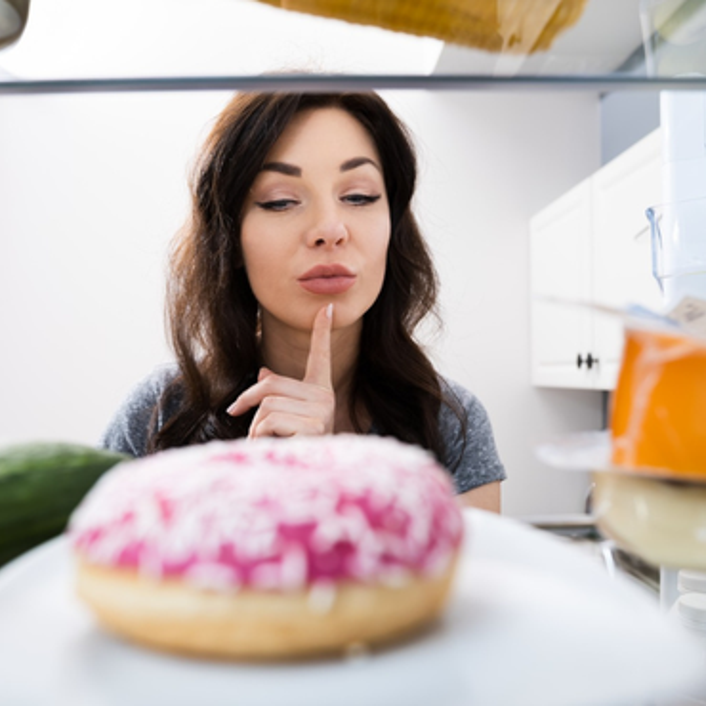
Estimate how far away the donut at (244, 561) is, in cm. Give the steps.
Edges: (73, 551), (465, 534)
Actual span ≈ 12.4 cm
Apparent span = √((465 - 73)² + (551 - 534)²) = 392 px
Focal length ≈ 750 px
Distance = focal length × actual span / apparent span = 750 × 12.4 / 392 = 23.7 cm
